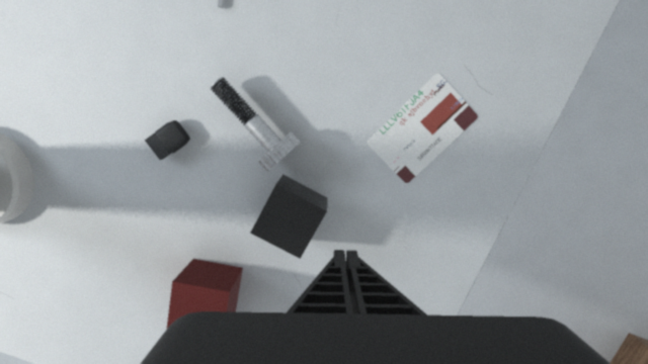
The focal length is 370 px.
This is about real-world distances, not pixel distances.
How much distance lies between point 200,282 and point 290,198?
0.354ft

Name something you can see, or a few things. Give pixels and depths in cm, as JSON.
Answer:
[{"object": "plug", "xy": [168, 140], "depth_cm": 31.4}, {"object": "card", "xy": [422, 128], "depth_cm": 32.3}, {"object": "bolt", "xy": [255, 124], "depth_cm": 29.9}, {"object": "block", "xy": [291, 216], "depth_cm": 29.3}]

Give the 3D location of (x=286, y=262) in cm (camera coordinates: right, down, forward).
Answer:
(-3.6, 7.7, 35.0)

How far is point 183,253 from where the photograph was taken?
35.0 cm

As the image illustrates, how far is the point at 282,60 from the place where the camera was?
314 mm

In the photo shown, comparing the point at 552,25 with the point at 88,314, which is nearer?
the point at 552,25

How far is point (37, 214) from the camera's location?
34.4 centimetres

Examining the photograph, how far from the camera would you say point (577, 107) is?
1168mm

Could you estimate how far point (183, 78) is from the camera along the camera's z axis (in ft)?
1.044

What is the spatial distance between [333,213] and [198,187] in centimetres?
12.7

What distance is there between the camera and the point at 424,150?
32.6cm

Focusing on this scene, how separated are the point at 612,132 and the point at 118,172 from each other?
4.633 ft

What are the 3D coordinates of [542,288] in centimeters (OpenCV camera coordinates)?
(77.1, 37.7, 129.0)

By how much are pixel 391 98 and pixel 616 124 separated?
1.235 metres

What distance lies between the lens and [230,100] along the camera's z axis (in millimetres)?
296

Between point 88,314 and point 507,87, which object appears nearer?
point 507,87

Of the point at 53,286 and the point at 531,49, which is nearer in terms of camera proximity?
the point at 531,49

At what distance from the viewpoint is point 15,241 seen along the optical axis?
13.77 inches
